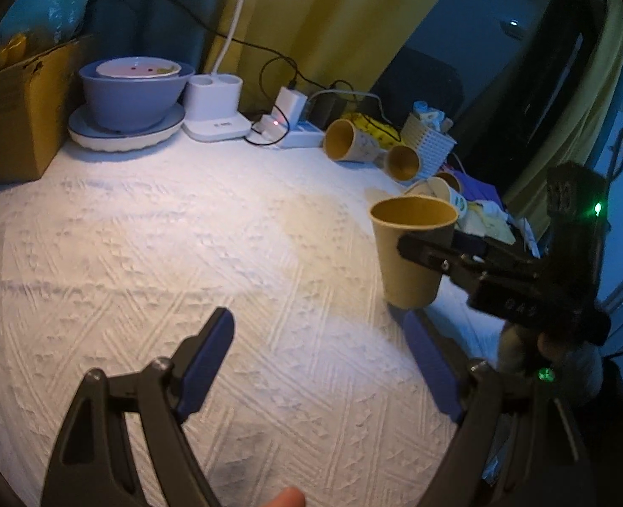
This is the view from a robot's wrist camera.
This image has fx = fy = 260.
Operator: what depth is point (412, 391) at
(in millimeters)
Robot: Depth: 186 mm.
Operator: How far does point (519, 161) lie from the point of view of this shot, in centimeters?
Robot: Close to 81.4 cm.
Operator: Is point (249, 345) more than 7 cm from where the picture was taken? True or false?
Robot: true
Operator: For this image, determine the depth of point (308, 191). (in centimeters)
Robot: Point (308, 191) sits about 32.6 cm away.
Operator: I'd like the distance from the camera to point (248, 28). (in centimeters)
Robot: Depth: 26.1 cm.
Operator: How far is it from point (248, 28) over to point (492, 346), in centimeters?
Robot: Looks like 55.6 cm.
